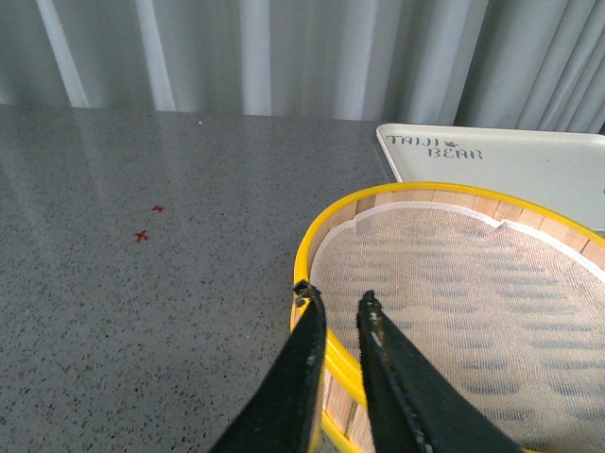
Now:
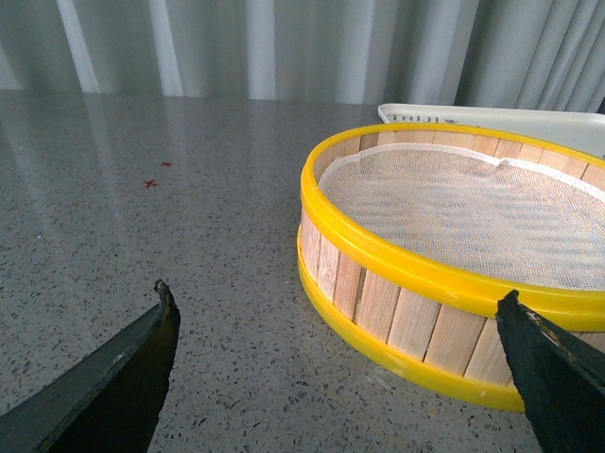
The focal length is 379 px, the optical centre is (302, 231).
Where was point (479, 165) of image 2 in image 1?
[478, 225]
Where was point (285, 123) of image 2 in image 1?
[280, 148]
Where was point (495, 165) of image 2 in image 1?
[495, 227]
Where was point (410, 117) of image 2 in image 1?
[410, 139]
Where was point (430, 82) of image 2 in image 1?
[430, 99]
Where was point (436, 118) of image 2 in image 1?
[436, 140]
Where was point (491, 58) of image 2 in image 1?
[493, 75]
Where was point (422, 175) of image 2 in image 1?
[419, 236]
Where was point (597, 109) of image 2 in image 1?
[600, 128]
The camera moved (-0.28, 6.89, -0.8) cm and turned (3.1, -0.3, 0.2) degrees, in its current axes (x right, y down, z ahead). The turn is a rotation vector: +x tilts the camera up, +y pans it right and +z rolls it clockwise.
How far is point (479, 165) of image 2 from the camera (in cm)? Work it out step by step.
Same point in image 1: (478, 225)
Lens distortion: small
With the camera's turn undone = (478, 225) rotated by (-3.1, 0.3, -0.2) degrees = (481, 245)
Parallax in y = 245 - 165 = 80 px
Pixels from centre = 245 - 231 = 14 px
Depth = (focal length * move down - pixels from centre * move ahead) / parallax = (379 * 6.89 - 14 * (-0.8)) / 80 = (2611.31 - (-11.2)) / 80 = 2622.51 / 80 = 32.8 cm
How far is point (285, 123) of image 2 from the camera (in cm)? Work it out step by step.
Same point in image 1: (280, 148)
Lens distortion: small
With the camera's turn undone = (280, 148) rotated by (-3.1, 0.3, -0.2) degrees = (282, 169)
Parallax in y = 169 - 123 = 46 px
Pixels from centre = 169 - 231 = -62 px
Depth = (focal length * move down - pixels from centre * move ahead) / parallax = (379 * 6.89 - (-62) * (-0.8)) / 46 = (2611.31 - 49.6) / 46 = 2561.71 / 46 = 55.7 cm
